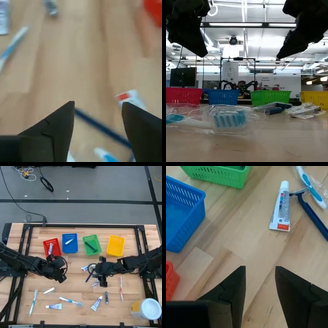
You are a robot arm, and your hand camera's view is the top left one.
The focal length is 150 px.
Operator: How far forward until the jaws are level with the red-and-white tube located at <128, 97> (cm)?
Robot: About 12.2 cm.
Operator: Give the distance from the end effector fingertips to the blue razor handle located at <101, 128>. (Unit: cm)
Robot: Roughly 12.3 cm.
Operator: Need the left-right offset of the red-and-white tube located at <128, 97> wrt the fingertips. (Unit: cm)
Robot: Roughly 5.7 cm to the right for the red-and-white tube located at <128, 97>.
